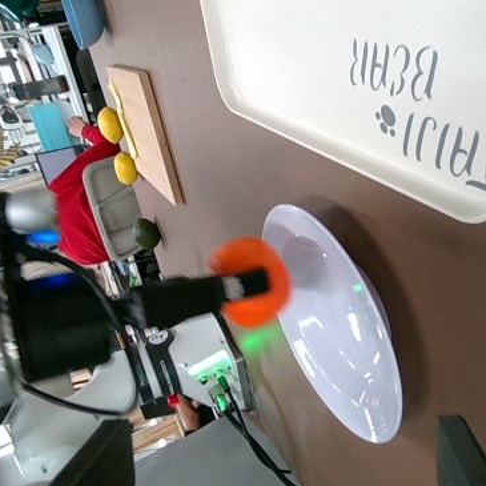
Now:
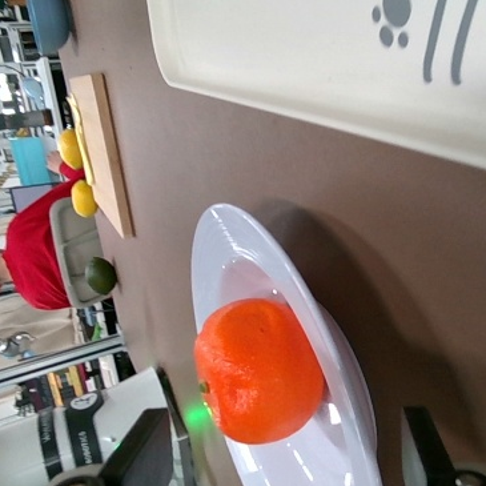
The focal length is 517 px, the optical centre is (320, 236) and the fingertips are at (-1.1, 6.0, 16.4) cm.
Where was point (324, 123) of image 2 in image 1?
[351, 168]
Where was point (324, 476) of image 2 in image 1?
[360, 360]
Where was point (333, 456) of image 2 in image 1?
[365, 347]
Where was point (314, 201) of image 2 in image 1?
[346, 202]
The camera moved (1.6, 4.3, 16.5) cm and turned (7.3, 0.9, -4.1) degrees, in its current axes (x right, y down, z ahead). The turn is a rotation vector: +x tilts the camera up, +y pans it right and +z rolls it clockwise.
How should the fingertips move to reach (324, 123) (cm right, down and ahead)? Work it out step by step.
Same point in image 1: (351, 168)
Lens distortion: small
Corrected for the turn = (351, 168) rotated by (-7.3, -0.9, 4.1) degrees = (345, 236)
Parallax in y = 236 - 123 = 113 px
Pixels from centre = 236 - 236 = 0 px
Depth = (focal length * move down - pixels from centre * move ahead) / parallax = (517 * 4.3 - 0 * 16.5) / 113 = (2223.1 - 0) / 113 = 2223.1 / 113 = 19.7 cm
Right of the camera = (x - centre x) * depth / focal length = (324 - 320) * 19.7 / 517 = 0.2 cm
Down from the camera = (y - centre y) * depth / focal length = (123 - 236) * 19.7 / 517 = -4.3 cm
From the fingertips = (right, down, depth) - fingertips = (0.2, -4.3, 19.7) - (-1.1, 6.0, 16.4) = (1.3, -10.3, 3.3) cm
Between the fingers? no
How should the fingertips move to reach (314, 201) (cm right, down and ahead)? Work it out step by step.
Same point in image 1: (346, 202)
Lens distortion: small
Corrected for the turn = (346, 202) rotated by (-7.3, -0.9, 4.1) degrees = (338, 270)
Parallax in y = 270 - 201 = 69 px
Pixels from centre = 270 - 236 = 34 px
Depth = (focal length * move down - pixels from centre * move ahead) / parallax = (517 * 4.3 - 34 * 16.5) / 69 = (2223.1 - 561) / 69 = 1662.1 / 69 = 24.1 cm
Right of the camera = (x - centre x) * depth / focal length = (314 - 320) * 24.1 / 517 = -0.3 cm
Down from the camera = (y - centre y) * depth / focal length = (201 - 236) * 24.1 / 517 = -1.6 cm
From the fingertips = (right, down, depth) - fingertips = (-0.3, -1.6, 24.1) - (-1.1, 6.0, 16.4) = (0.8, -7.6, 7.7) cm
Between the fingers? no
